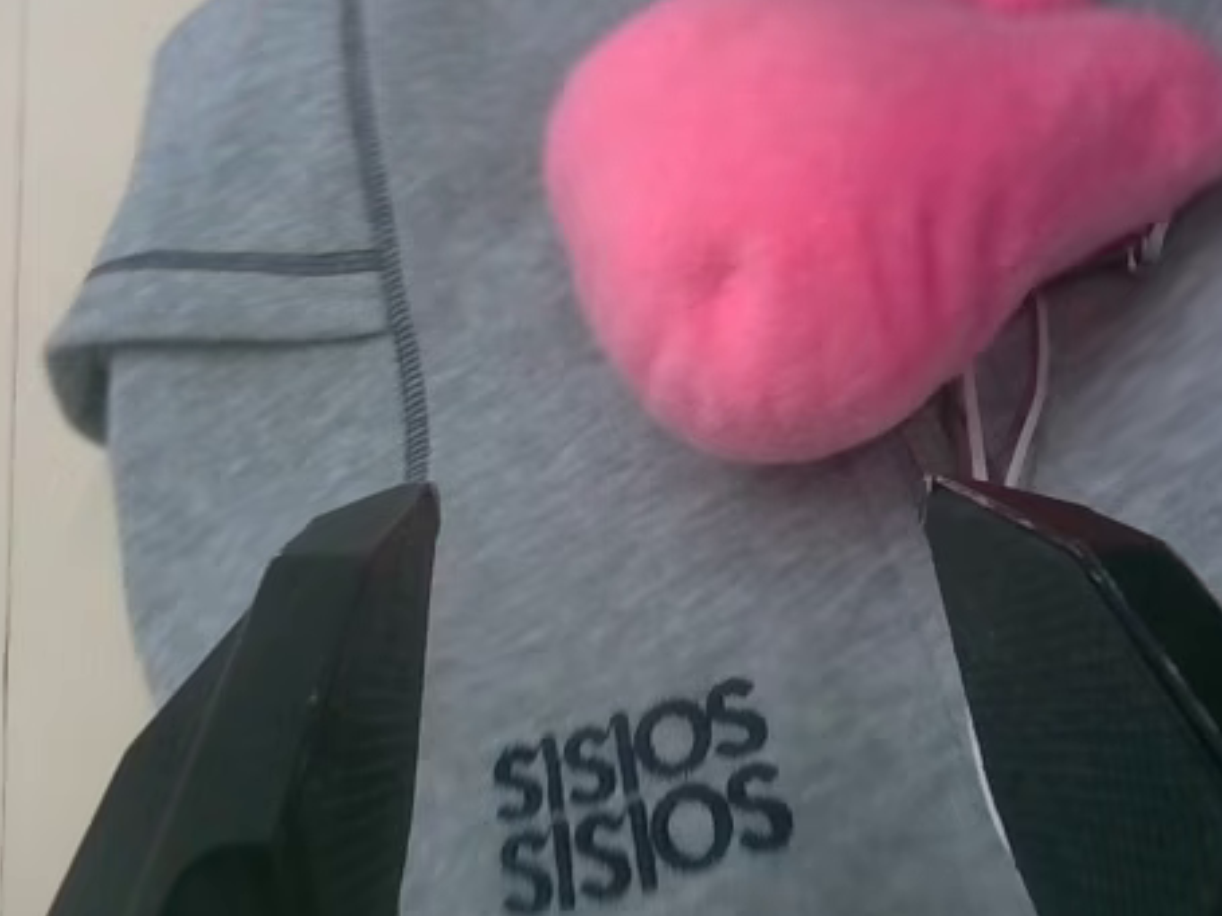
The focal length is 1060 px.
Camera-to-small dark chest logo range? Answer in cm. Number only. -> 14.2
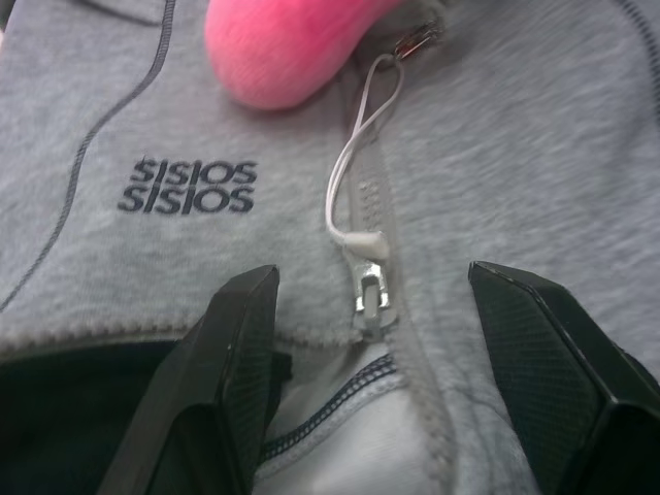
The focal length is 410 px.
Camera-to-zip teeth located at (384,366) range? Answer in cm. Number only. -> 9.3
